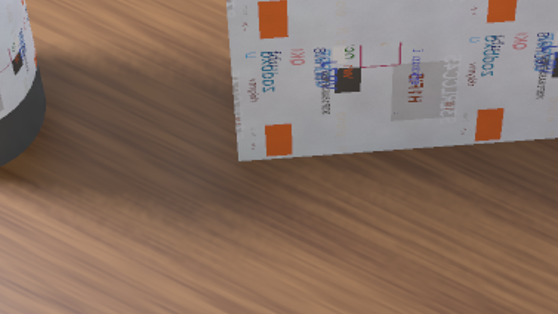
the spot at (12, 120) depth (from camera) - 41.6 inches
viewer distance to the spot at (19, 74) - 40.8 inches
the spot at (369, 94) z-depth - 40.6 inches
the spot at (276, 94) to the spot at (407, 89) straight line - 2.5 inches
